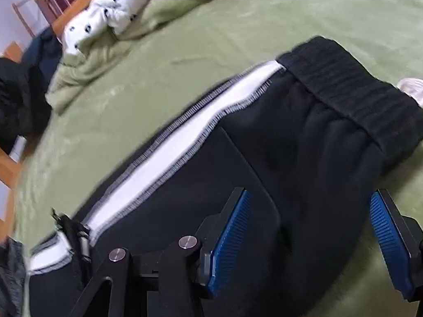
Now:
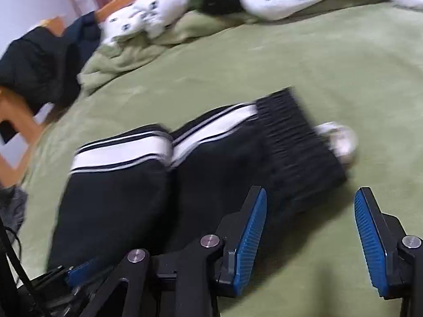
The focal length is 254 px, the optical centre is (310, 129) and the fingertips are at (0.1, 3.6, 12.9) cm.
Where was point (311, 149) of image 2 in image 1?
[377, 90]
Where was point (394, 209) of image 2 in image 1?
out of view
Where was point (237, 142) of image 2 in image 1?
[272, 99]
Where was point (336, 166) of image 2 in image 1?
[416, 106]
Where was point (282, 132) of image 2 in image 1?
[330, 77]
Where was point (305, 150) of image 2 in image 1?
[370, 92]
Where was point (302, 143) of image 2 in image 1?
[363, 86]
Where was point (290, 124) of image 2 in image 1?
[337, 67]
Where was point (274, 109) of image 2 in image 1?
[309, 54]
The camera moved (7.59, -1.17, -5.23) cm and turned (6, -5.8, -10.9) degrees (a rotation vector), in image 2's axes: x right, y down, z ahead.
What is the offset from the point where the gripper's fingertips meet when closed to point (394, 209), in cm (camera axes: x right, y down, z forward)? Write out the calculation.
Match in image 1: out of view, so can't triangulate
Depth ≈ 21.1 cm
Right of the camera ≈ 7.5 cm
Down from the camera ≈ 7.2 cm
From the fingertips = (right, down, depth) − fingertips = (7.5, 7.2, 21.1) − (0.1, 3.6, 12.9) = (7.4, 3.6, 8.2) cm
Would the fingertips close on that exact spot? no
